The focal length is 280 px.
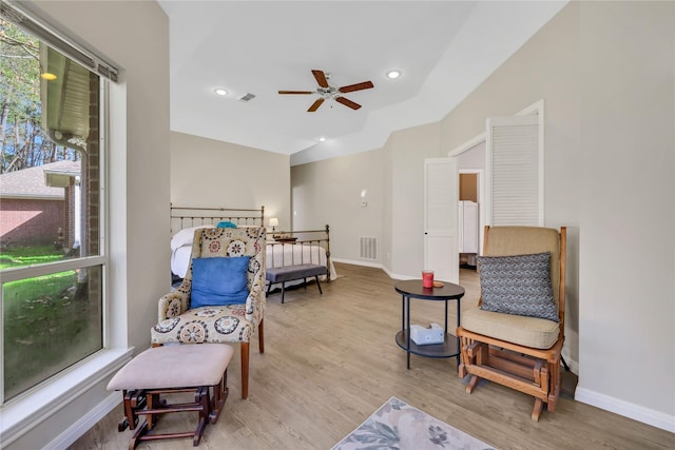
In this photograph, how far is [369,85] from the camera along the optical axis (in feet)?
10.7

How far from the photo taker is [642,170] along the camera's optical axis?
1.55 m

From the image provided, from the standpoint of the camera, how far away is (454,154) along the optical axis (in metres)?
4.34

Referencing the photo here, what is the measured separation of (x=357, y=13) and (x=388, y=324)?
3041 mm

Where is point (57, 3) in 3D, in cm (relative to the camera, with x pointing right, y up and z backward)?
(-140, 111, -141)

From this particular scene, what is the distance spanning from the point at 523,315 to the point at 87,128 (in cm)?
300

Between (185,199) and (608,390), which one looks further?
(185,199)

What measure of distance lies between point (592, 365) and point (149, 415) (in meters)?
2.58

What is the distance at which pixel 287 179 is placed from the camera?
7.05 m

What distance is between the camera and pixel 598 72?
5.50ft

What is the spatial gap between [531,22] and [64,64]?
11.4 feet

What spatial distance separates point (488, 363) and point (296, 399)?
1.38 metres

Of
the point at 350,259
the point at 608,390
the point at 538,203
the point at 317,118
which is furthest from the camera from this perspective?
the point at 350,259

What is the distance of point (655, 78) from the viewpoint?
4.98 feet

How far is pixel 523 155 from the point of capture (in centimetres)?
242

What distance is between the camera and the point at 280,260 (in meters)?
4.32

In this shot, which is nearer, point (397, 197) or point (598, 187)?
point (598, 187)

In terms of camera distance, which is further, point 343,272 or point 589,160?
point 343,272

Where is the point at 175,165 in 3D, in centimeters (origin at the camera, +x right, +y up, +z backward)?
(-298, 109, -519)

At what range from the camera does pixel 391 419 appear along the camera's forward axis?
1.61 m

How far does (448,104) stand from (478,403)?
12.8 ft

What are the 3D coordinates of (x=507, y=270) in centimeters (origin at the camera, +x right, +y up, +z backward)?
(117, -31, -193)

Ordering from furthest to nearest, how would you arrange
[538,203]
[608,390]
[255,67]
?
1. [255,67]
2. [538,203]
3. [608,390]
